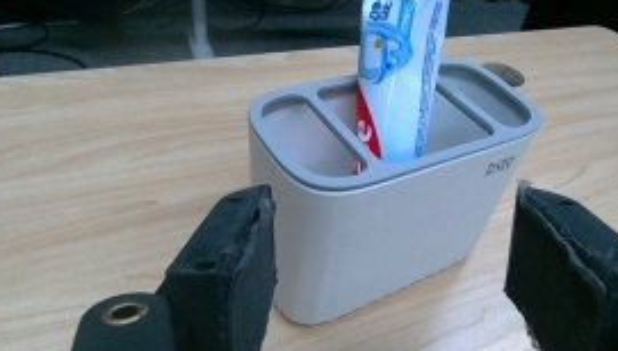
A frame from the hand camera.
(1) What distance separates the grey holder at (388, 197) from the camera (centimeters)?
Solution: 21.7 cm.
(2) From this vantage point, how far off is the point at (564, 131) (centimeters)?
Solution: 45.2 cm.
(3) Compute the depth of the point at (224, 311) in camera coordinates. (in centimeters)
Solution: 7.2 cm.
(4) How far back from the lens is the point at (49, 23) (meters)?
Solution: 1.752 m.
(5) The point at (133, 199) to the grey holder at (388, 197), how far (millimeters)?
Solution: 195 mm.
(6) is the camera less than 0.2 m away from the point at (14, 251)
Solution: Nope.
